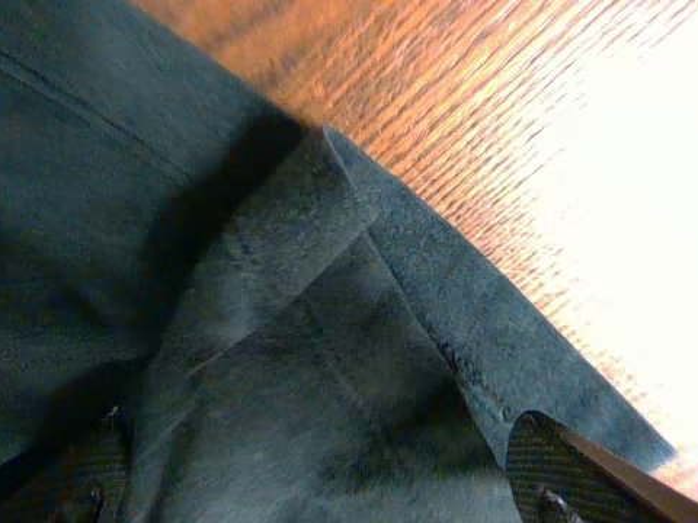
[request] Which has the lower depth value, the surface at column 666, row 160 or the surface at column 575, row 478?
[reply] the surface at column 575, row 478
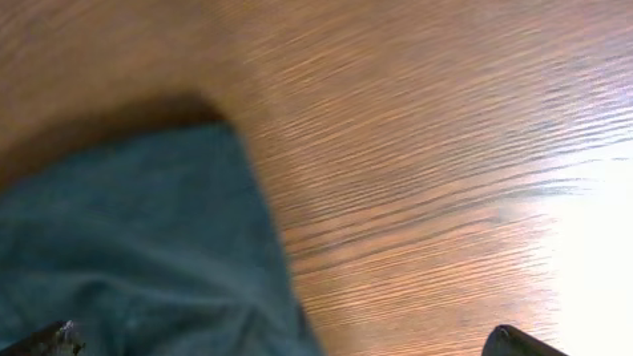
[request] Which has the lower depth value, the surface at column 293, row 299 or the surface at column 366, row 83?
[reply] the surface at column 366, row 83
